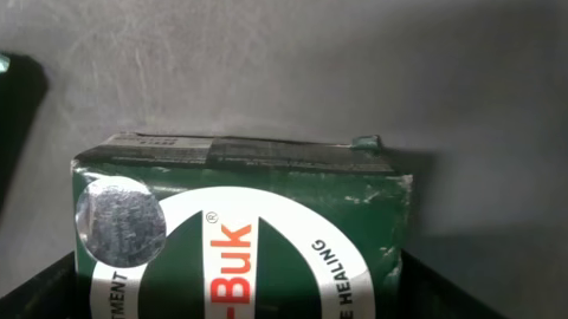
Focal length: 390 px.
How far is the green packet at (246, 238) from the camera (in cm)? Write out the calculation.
Real span ≈ 6.1 cm
Edge pixels: (77, 238), (402, 238)
Span in the image = 402 - 77 = 325 px
Distance = focal length · real span / span in the image = 390 · 6.1 / 325 = 7.3 cm
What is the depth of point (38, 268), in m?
0.101
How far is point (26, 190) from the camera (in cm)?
9.7
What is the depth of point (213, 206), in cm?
7.1
